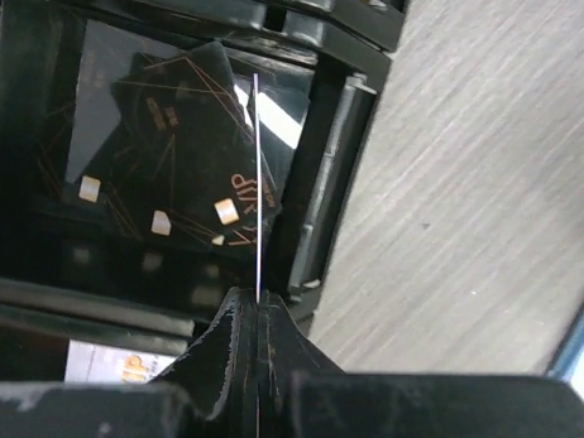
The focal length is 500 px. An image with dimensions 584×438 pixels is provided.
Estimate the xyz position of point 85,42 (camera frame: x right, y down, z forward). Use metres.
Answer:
(-0.093, -0.079, 0.219)

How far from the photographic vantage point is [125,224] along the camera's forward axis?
24.1 cm

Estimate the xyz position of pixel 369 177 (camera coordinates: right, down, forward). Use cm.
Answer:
(4.0, -2.1, 26.0)

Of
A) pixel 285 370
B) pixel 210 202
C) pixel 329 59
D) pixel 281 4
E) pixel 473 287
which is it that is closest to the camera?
pixel 285 370

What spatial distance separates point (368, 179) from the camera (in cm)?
26.0

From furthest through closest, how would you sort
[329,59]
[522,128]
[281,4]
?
1. [522,128]
2. [329,59]
3. [281,4]

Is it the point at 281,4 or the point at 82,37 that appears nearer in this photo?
the point at 281,4

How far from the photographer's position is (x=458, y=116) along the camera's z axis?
0.257 metres

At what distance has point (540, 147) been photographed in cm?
26.7

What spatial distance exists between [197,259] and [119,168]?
0.058 meters

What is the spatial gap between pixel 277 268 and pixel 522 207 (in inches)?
5.58

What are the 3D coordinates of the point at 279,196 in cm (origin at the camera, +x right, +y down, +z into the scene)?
(-0.6, -1.1, 24.7)

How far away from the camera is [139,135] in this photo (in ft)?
0.759

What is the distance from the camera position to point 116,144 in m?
0.232

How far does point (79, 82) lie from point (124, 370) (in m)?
0.149

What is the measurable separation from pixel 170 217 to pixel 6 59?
0.101 metres

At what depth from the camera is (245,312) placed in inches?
4.59

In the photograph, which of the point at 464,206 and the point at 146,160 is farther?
the point at 464,206

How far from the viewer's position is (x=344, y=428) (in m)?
0.031

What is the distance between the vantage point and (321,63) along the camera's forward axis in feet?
0.613

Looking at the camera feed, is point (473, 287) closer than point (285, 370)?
No

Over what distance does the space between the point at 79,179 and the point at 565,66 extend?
0.247 metres

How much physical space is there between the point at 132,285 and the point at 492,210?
192mm
